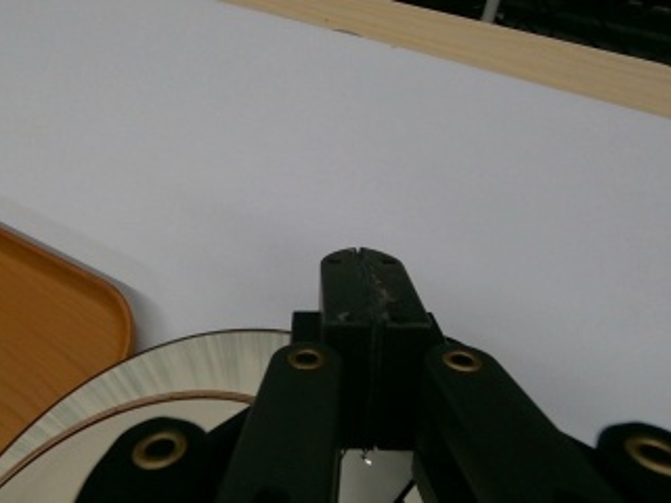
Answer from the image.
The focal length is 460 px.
The z-distance from the camera to the spot at (630, 66) is 35.0cm.
From the lens, the spot at (594, 269) is about 22.3cm away.
The spot at (556, 416) and the spot at (443, 162) are 14.0cm apart.
From the viewpoint of this photo, the spot at (443, 162) is 25.9cm away.
The spot at (170, 47) and the spot at (594, 269) sit about 29.9cm from each other.
The camera depth at the spot at (170, 47) is 31.5cm.
